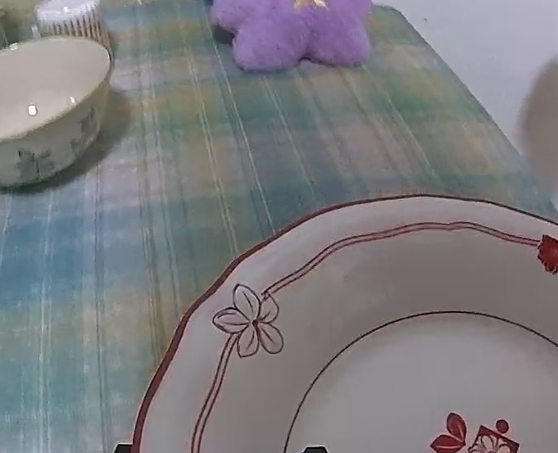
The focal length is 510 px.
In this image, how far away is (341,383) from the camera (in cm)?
13.4

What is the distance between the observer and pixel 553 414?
130 millimetres

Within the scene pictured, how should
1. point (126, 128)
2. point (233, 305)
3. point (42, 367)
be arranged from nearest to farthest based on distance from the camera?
point (233, 305) < point (42, 367) < point (126, 128)

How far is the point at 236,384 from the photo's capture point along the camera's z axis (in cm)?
11.9

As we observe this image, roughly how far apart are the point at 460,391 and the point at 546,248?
54 millimetres

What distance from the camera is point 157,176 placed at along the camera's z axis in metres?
0.32

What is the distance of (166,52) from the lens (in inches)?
17.12

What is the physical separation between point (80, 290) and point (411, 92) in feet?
0.99

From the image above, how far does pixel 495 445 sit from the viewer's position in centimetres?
12.5

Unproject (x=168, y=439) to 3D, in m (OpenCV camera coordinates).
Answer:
(-0.024, 0.047, 0.103)

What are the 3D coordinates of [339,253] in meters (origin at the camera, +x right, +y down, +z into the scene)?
(0.017, 0.007, 0.142)

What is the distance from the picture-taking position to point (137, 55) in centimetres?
43.2

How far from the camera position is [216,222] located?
11.54 inches

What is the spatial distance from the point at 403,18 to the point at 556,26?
0.27 m

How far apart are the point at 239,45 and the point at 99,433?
0.32 metres

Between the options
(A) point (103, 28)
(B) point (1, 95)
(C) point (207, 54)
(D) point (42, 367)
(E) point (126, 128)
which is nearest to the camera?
(D) point (42, 367)

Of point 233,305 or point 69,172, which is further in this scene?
point 69,172

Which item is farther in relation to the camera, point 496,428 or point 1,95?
point 1,95

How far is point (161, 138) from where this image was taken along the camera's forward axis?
34.6cm

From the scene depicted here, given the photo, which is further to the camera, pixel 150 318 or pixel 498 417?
pixel 150 318

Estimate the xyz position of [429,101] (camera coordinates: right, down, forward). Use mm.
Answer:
(125, -106, 398)

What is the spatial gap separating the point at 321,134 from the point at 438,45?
35.1cm
